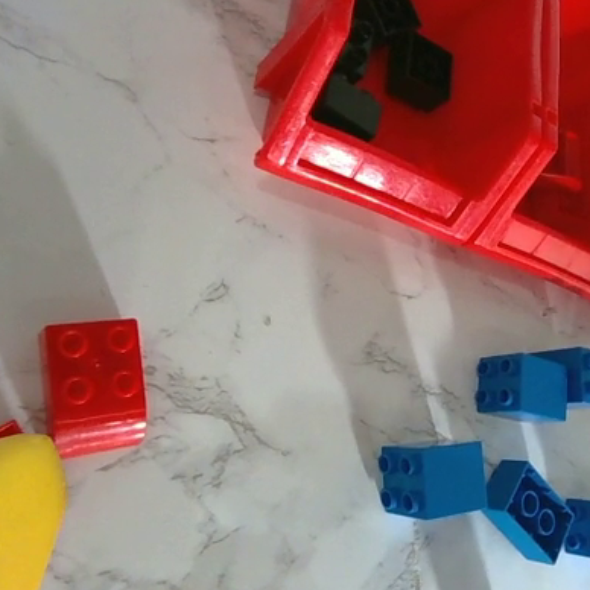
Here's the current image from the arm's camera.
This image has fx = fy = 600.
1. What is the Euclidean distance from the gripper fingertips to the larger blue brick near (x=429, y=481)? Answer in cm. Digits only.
18.6
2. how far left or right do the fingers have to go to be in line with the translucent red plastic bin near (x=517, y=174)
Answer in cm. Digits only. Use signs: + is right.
+7.5
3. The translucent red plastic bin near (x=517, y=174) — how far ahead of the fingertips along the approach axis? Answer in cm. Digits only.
21.6
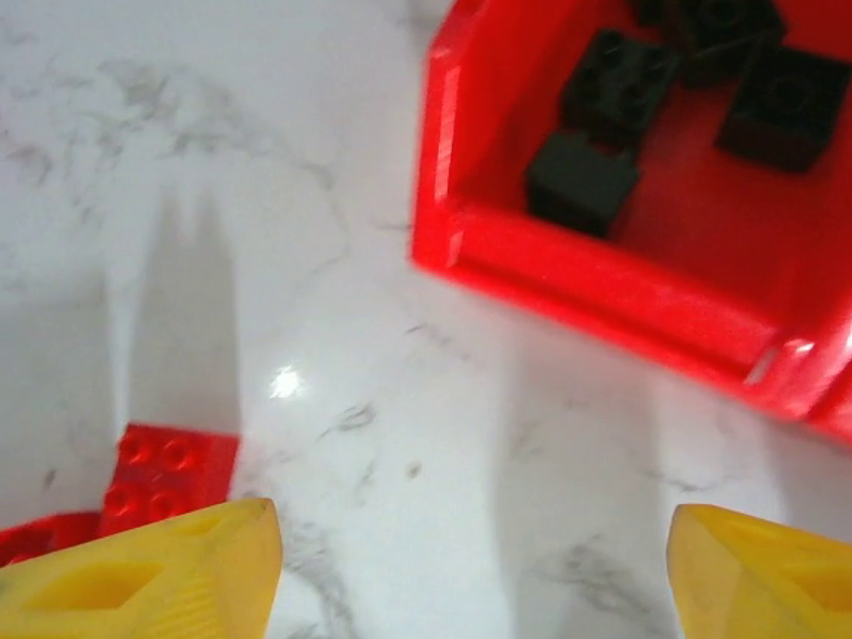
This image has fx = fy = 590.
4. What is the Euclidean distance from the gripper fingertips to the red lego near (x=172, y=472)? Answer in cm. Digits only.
13.0
